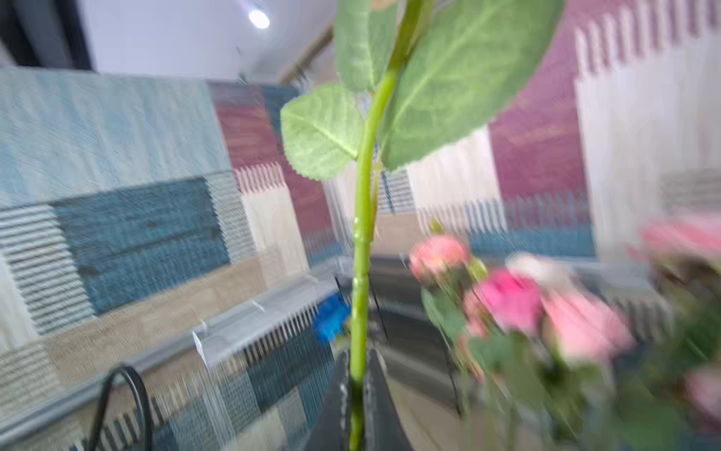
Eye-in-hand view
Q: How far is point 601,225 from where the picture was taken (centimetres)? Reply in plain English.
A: The camera sees point 601,225 at a depth of 41.3 cm.
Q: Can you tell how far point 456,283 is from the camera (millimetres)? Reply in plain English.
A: Measured from the camera, point 456,283 is 389 mm away.
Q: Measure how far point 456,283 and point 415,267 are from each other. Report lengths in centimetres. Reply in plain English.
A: A string stretched from point 456,283 to point 415,267 would measure 12.0 cm.
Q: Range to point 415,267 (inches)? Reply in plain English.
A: The distance between the lens and point 415,267 is 19.8 in.
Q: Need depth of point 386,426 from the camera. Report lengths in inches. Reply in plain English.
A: In this image, the depth of point 386,426 is roughly 2.4 in.
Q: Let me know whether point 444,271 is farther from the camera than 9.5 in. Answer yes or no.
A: yes
